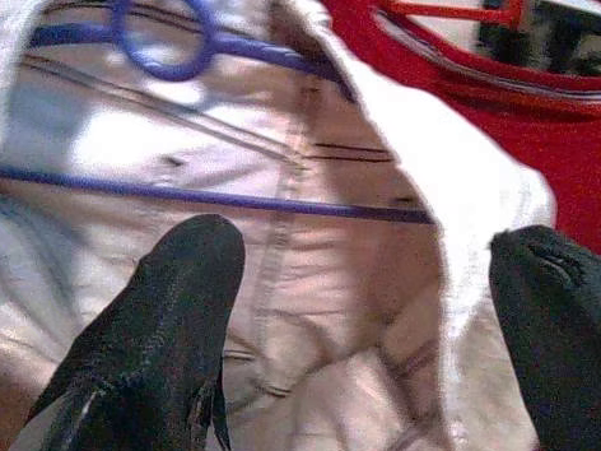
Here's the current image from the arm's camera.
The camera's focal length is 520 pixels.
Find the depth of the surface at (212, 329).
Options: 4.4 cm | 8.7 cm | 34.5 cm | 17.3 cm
8.7 cm
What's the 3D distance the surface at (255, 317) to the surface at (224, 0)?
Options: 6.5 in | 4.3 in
6.5 in
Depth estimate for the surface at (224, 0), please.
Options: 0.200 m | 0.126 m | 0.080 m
0.200 m
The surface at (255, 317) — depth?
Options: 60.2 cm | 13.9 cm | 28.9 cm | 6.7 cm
28.9 cm
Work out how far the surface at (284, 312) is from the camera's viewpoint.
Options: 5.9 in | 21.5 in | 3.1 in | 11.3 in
11.3 in
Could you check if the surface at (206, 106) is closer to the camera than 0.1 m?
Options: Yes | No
No
